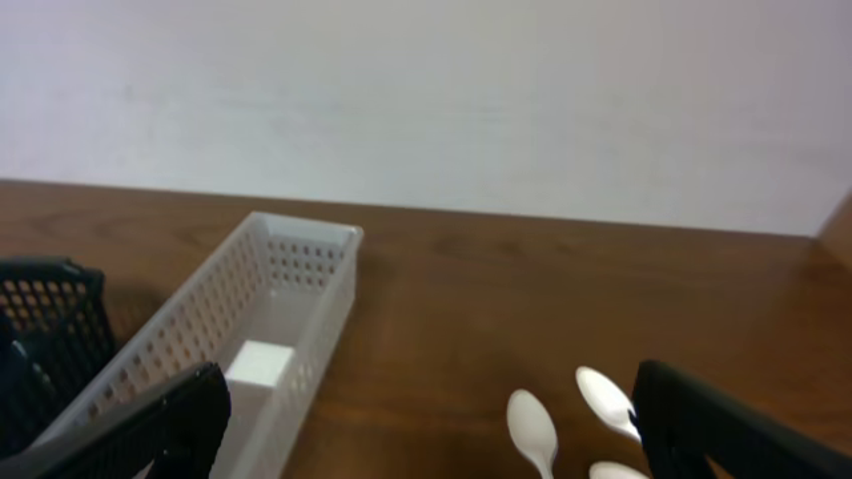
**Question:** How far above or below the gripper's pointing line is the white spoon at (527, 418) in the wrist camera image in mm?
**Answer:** It's 220 mm down.

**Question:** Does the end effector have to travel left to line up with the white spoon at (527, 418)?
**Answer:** no

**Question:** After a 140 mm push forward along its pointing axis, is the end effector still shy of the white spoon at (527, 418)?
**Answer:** yes

